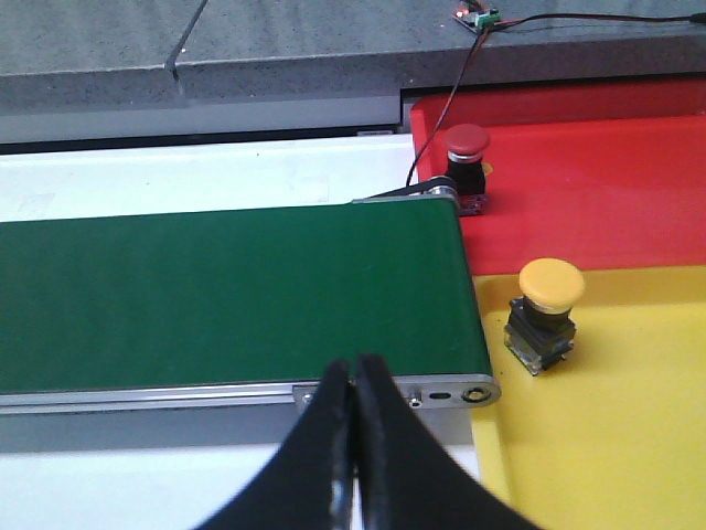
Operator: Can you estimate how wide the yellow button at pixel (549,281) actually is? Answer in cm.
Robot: roughly 3.5 centimeters
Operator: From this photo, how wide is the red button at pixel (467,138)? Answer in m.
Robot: About 0.035 meters.
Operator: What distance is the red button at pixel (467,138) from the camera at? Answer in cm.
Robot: The red button at pixel (467,138) sits about 43.8 centimeters away.
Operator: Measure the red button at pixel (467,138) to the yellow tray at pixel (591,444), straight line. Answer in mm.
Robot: Looks like 239 millimeters.
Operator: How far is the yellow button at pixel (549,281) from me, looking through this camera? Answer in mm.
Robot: The camera is 327 millimeters from the yellow button at pixel (549,281).
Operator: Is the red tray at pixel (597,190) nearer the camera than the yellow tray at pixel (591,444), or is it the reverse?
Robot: The yellow tray is nearer the lens.
